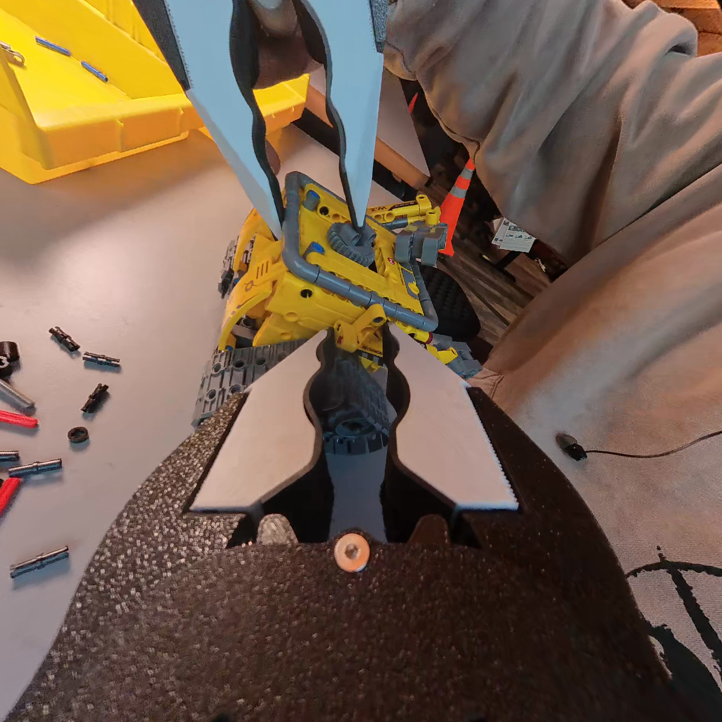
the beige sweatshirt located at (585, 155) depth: 0.284 meters
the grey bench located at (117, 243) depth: 0.222 meters
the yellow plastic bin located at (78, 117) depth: 0.198 meters
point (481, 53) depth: 0.241 meters
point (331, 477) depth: 0.213 meters
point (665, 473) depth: 0.194 meters
